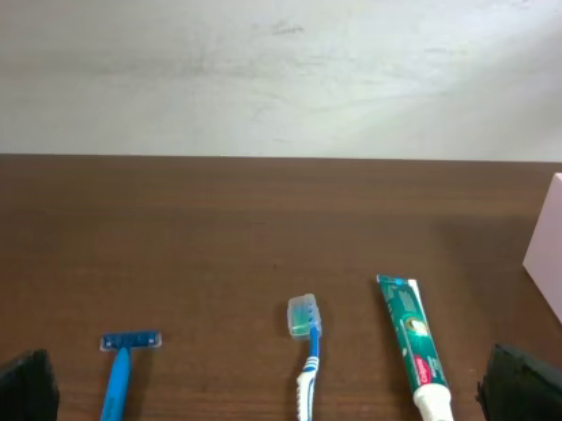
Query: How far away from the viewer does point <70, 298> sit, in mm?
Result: 373
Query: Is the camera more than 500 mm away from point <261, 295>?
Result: No
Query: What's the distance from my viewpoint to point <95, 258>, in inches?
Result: 16.6
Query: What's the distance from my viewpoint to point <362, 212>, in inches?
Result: 19.6
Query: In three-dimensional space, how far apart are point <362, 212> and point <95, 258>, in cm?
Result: 28.3
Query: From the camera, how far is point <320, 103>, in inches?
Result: 23.4
